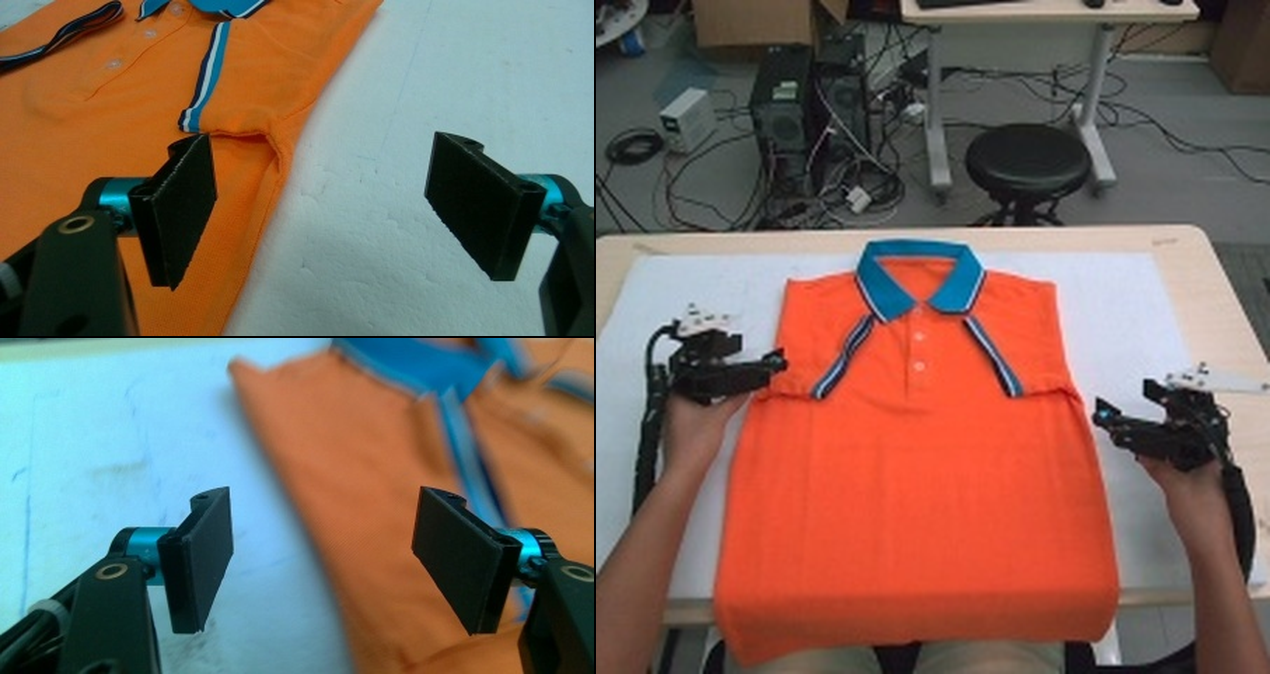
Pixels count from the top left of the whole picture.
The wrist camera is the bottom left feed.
<question>Give me the depth of the white sheet @ 105,441. No need to be exact.</question>
<answer>7 inches.</answer>
<question>I'm wondering how far the surface at 321,540 is from the white sheet @ 105,441. No need to be exact.</question>
<answer>5 inches.</answer>
<question>Camera-to-surface at 217,625 range? No need to be exact.</question>
<answer>5 inches.</answer>
